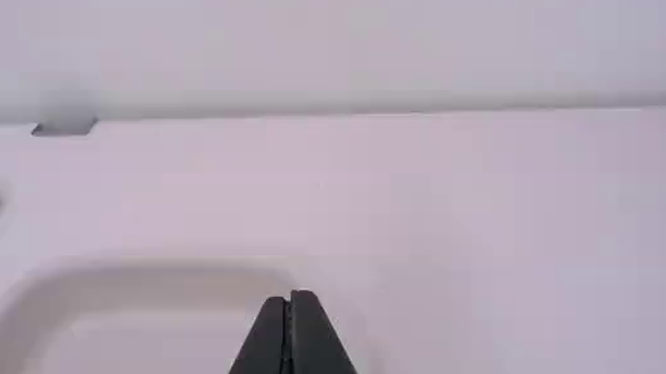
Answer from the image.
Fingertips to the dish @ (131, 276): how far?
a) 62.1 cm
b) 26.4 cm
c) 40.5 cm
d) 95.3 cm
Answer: b)
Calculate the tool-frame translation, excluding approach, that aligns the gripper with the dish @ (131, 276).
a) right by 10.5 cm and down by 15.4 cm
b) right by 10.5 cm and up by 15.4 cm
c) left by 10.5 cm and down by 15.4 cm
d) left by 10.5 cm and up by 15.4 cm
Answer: c)
